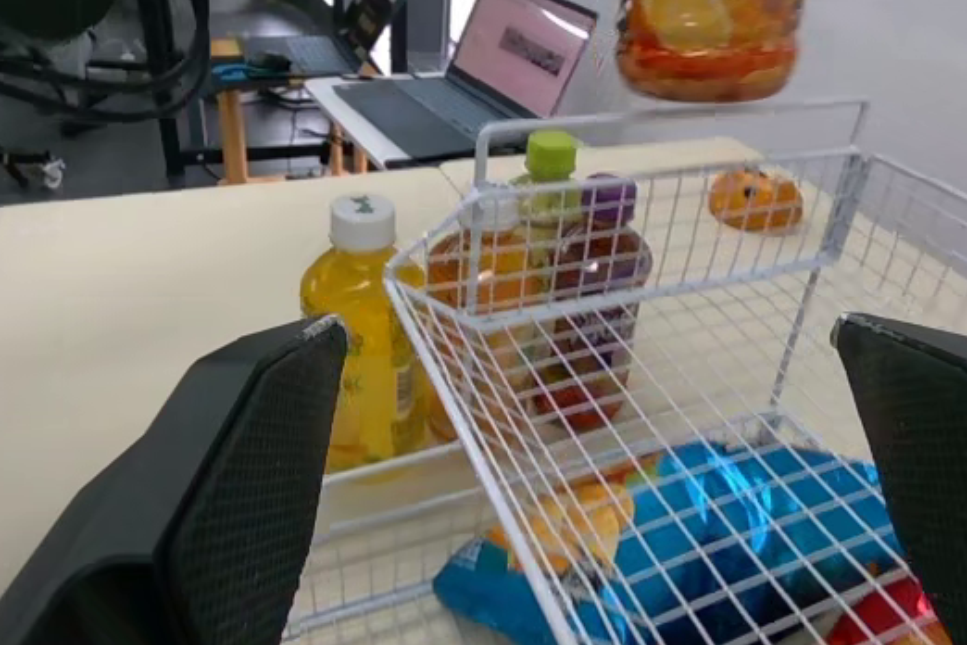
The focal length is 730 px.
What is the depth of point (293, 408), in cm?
8.1
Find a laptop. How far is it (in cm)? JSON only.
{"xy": [523, 43], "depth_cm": 119.0}
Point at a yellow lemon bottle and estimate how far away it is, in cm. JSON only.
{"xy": [378, 425], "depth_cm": 36.3}
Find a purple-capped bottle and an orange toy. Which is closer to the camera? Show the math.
Purple-capped bottle: pixel (604, 256), depth ≈ 37.3 cm
Orange toy: pixel (753, 191), depth ≈ 60.8 cm
Compare the depths: 37.3 < 60.8
Closer to the camera: purple-capped bottle
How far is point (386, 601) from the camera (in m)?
0.330
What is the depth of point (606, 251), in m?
0.388
